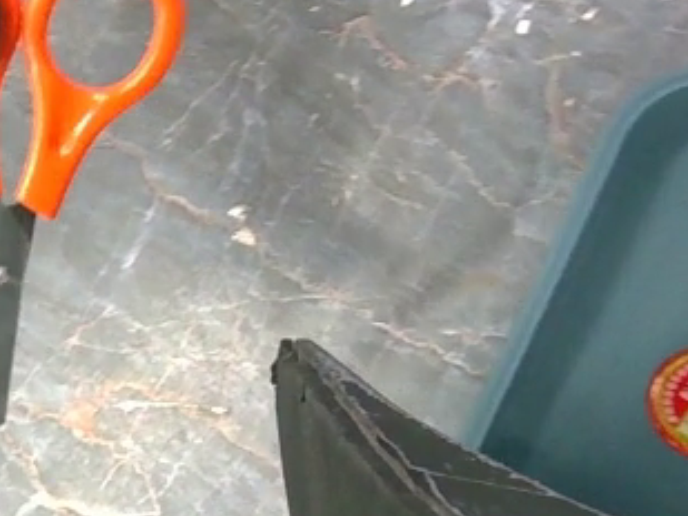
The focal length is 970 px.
camera-to-spot at (470, 312) distance: 0.260m.
the orange-handled scissors at (41, 114) depth (from camera): 0.146m.
camera range to the spot at (426, 10): 0.271m.
the spot at (475, 18) distance from lens: 0.268m.
